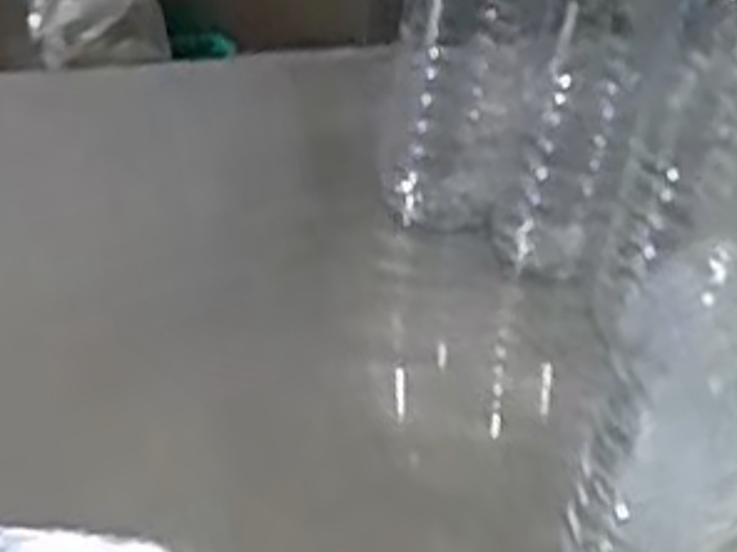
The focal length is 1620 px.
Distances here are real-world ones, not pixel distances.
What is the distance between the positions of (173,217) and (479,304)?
254 millimetres

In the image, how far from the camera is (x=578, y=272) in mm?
808

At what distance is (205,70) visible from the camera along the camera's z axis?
3.012ft

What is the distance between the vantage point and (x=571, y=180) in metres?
0.79

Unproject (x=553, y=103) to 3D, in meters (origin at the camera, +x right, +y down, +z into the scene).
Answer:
(0.085, -0.081, 0.770)

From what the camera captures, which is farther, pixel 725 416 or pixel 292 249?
pixel 292 249

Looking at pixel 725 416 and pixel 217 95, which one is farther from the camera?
pixel 217 95

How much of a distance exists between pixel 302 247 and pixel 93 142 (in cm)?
14.5

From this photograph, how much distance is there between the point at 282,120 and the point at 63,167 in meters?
0.14

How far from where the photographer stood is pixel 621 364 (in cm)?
53.6

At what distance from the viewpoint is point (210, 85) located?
92.6 cm

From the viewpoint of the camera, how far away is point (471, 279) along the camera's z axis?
833 mm

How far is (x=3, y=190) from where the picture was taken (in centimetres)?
95.1

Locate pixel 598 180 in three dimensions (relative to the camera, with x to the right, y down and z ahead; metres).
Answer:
(0.107, -0.046, 0.784)

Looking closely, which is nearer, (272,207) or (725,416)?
(725,416)

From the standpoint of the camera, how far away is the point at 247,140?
3.216 ft

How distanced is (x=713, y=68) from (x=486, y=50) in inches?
5.39

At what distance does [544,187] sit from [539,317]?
6.8cm

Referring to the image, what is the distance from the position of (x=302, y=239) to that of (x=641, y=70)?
8.30 inches

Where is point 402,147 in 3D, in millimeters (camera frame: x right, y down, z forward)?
(17, -65, 823)

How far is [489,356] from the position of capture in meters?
0.84
